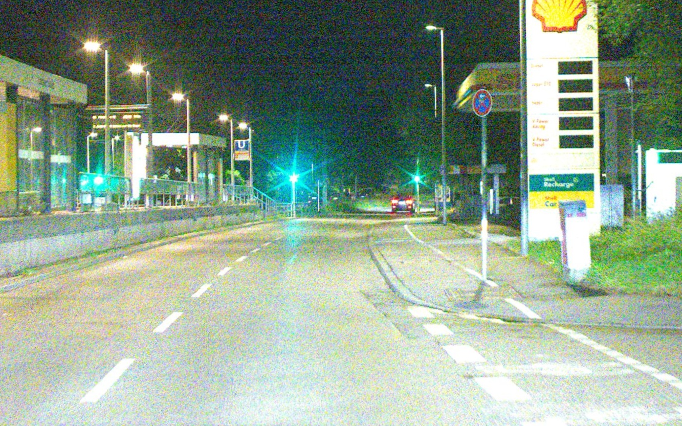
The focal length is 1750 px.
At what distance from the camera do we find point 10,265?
28026mm

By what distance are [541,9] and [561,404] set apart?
26.9m

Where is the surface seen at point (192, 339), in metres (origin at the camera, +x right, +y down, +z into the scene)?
(-1.47, 1.24, 17.34)

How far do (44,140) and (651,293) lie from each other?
14213 millimetres

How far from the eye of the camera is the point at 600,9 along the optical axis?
126 feet

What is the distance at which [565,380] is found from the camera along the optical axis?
14087 millimetres

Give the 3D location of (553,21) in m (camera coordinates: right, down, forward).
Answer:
(4.68, -4.19, 38.61)

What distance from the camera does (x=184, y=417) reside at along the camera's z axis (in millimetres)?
11589

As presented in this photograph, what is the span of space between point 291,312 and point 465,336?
3358 mm

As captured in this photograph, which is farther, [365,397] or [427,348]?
[427,348]

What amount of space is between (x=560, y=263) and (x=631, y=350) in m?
12.9

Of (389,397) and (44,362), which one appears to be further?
(44,362)

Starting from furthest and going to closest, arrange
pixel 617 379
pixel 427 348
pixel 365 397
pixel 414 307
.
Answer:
pixel 414 307 > pixel 427 348 > pixel 617 379 > pixel 365 397

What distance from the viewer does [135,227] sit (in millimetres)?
44440

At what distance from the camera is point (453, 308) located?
73.7ft

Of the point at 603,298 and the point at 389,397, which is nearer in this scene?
the point at 389,397

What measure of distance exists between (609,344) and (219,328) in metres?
4.32

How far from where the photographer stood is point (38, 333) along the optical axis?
58.2 feet

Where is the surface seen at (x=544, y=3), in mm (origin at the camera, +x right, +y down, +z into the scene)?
(4448, -4549, 38514)

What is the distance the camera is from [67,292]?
79.8 feet

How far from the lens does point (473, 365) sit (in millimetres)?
15281

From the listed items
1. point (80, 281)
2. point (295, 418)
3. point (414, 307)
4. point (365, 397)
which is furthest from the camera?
point (80, 281)

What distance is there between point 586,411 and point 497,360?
3.71 m
